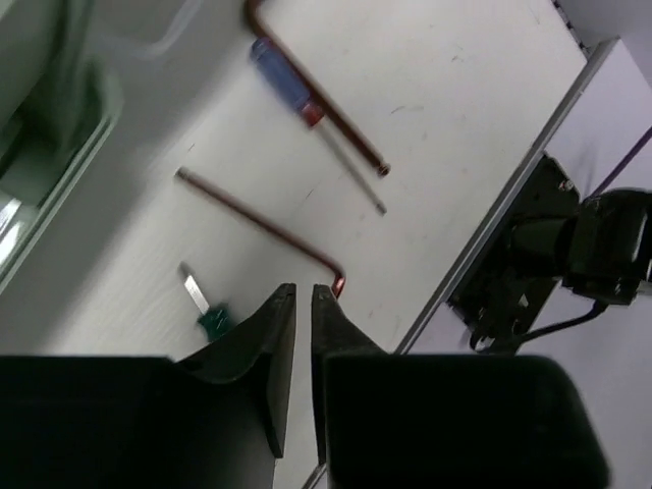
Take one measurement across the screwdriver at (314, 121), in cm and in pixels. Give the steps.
True span: about 17.3 cm
Edge pixels: (256, 42), (382, 214)
Span in the image = sqrt((382 - 256)^2 + (214 - 42)^2) = 213 px
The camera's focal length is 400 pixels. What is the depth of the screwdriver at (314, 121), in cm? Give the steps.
Depth = focal length * true span / span in the image = 400 * 17.3 / 213 = 32.5 cm
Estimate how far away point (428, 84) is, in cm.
37.1
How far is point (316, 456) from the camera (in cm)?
34.1
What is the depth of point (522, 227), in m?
0.398
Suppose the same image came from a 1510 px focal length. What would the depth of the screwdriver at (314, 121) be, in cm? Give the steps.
Depth = focal length * true span / span in the image = 1510 * 17.3 / 213 = 122.6 cm
